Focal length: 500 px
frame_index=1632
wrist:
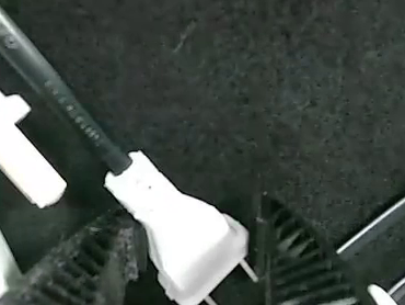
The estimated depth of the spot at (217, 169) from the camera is 12 cm.
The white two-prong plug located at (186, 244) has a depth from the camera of 12 cm.
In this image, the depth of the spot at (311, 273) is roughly 10 cm.
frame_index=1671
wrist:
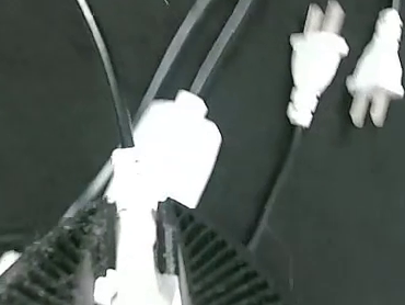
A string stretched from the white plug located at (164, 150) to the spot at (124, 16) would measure 6 cm.
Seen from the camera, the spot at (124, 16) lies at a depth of 20 cm.
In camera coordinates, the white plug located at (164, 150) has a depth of 19 cm.
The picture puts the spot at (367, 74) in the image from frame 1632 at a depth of 13 cm.
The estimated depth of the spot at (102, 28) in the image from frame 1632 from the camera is 11 cm.
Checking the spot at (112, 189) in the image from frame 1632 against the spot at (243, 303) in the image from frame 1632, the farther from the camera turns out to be the spot at (243, 303) in the image from frame 1632.
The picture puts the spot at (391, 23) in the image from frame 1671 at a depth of 24 cm.
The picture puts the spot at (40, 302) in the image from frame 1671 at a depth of 9 cm.
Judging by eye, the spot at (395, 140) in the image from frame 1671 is 26 cm from the camera.
